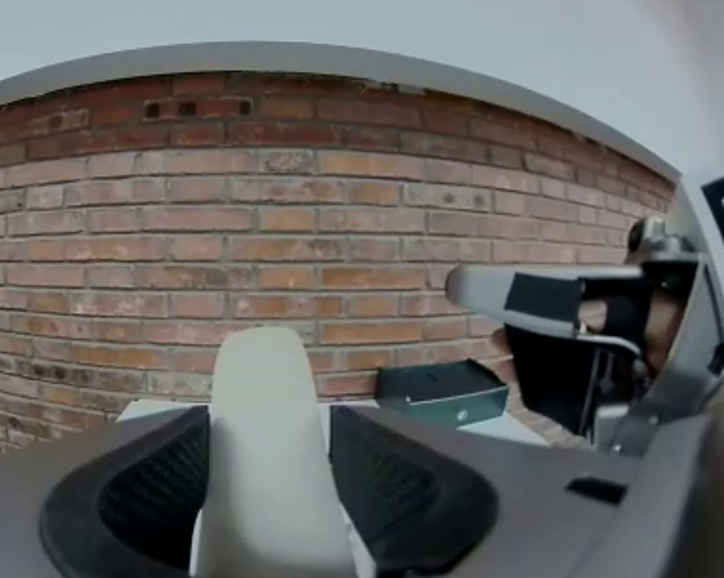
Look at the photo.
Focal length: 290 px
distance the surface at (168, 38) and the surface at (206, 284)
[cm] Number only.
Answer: 46
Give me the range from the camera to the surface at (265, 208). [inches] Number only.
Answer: 21
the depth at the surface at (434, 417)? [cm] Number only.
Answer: 55
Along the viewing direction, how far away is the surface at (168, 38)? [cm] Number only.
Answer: 29
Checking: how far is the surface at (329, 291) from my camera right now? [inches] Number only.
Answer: 23
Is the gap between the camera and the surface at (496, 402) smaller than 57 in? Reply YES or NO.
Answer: YES.
